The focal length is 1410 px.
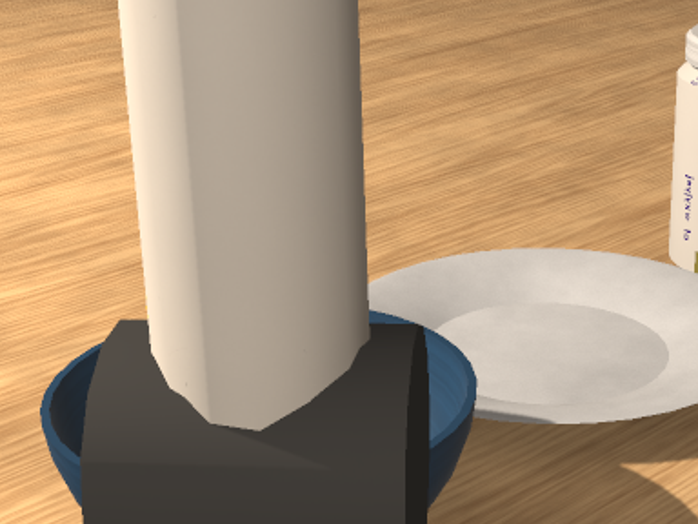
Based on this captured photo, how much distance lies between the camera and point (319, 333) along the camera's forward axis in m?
0.288

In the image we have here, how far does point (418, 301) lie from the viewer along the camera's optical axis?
0.652 m

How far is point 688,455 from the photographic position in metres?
0.529

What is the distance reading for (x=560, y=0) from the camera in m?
1.368

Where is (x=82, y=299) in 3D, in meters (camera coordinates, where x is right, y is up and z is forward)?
(-0.132, -0.018, 0.699)

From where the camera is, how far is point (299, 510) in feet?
0.945

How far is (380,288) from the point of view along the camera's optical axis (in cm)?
65.6

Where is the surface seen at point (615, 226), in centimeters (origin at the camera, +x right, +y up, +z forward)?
(14.5, 1.9, 76.7)

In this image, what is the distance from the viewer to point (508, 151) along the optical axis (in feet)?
2.968

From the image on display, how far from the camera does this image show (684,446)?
535mm

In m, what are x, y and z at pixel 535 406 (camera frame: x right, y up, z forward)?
(0.073, -0.056, 0.549)

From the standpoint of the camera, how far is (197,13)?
0.262 meters
